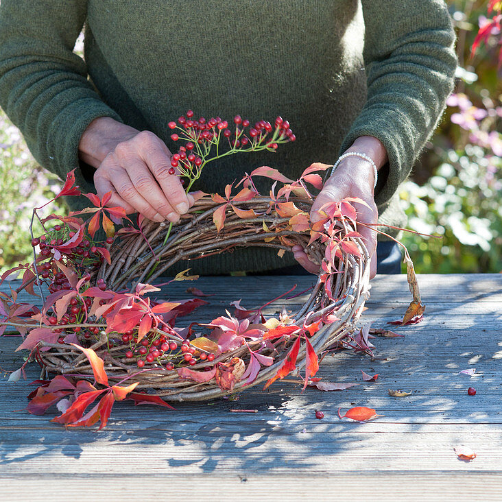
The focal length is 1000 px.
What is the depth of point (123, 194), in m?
1.056
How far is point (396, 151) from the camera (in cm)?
112.7
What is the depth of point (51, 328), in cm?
92.9
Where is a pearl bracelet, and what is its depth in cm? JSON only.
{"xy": [359, 156], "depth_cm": 108.4}
